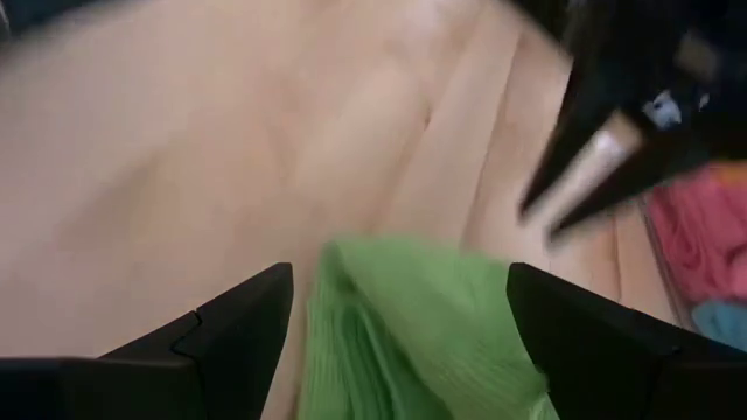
<question>Would you say the cloth near [696, 205] is less than 200 mm from the gripper's fingertips? True or false?</question>
<answer>false</answer>
<question>Please say distance from gripper finger tip until the green towel near [416, 354].</question>
<answer>The gap between the jaw tips and the green towel near [416, 354] is about 59 mm.</answer>
